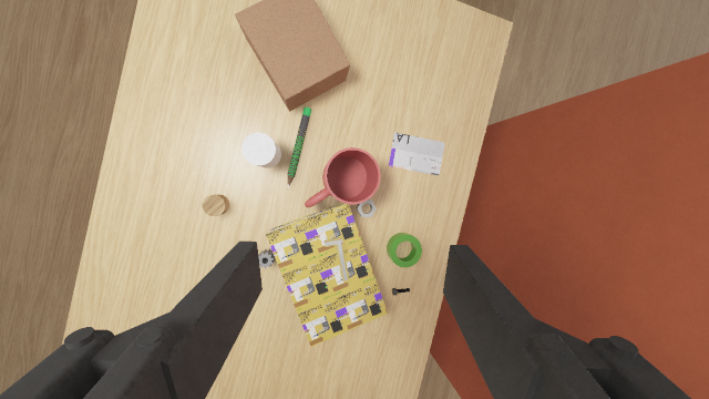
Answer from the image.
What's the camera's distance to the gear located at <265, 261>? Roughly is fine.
Estimated at 15 inches.

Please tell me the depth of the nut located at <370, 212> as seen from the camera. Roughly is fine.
That's 16 inches.

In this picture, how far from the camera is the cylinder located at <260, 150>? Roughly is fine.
Estimated at 13 inches.

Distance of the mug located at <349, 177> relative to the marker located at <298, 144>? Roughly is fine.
Estimated: 4 inches.

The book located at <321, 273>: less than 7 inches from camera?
No

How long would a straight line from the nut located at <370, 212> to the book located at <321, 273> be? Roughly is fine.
4 inches

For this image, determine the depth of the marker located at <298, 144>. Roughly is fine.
15 inches or so.

